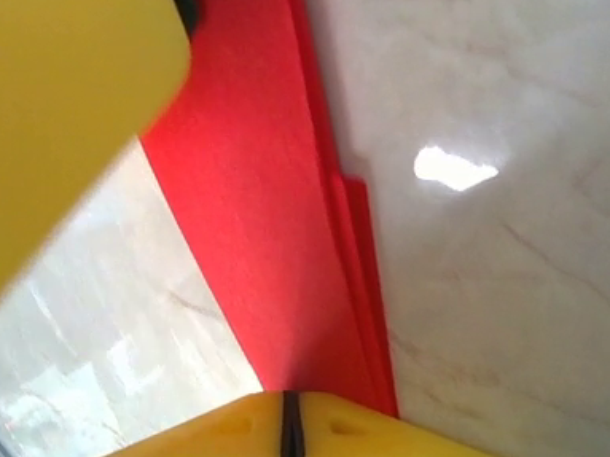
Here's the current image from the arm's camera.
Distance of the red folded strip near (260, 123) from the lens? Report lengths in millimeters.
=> approximately 72 millimeters
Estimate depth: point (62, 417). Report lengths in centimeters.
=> approximately 19.7 centimeters
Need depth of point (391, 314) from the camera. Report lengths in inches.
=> approximately 2.9 inches
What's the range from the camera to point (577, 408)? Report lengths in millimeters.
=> approximately 62 millimeters
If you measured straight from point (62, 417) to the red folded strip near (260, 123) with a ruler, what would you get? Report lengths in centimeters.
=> approximately 16.1 centimeters
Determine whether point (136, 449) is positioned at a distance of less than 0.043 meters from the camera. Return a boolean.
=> false
